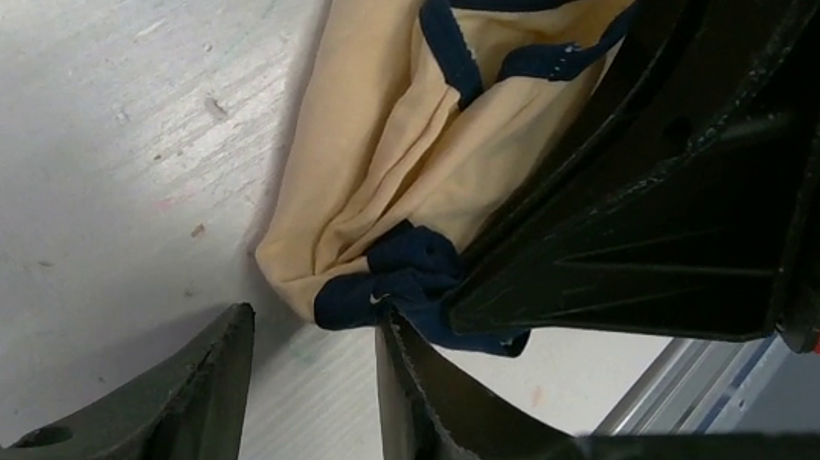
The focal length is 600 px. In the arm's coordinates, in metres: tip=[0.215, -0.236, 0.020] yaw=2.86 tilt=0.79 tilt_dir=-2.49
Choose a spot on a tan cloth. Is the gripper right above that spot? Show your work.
Tan cloth: pixel (387, 150)
Where the gripper would land: (315, 313)
Error right in the picture ≈ 0.018 m
Error up in the picture ≈ 0.039 m
Picture right, in the arm's axes = (cos(yaw), sin(yaw)) = (cos(2.86), sin(2.86)) = (-0.961, 0.278)
Picture up, in the arm's axes = (-sin(yaw), cos(yaw)) = (-0.278, -0.961)
Move = error right * picture right + error up * picture up = 0.018 * (-0.961, 0.278) + 0.039 * (-0.278, -0.961) = (-0.028, -0.032) m
Target = tip + move = (0.215, -0.236) + (-0.028, -0.032) = (0.187, -0.268) m
Distance to move = sqrt((-0.028)^2 + (-0.032)^2) = 0.043 m
Lined up (within 0.02 m)? 0.043 >= 0.02, so no
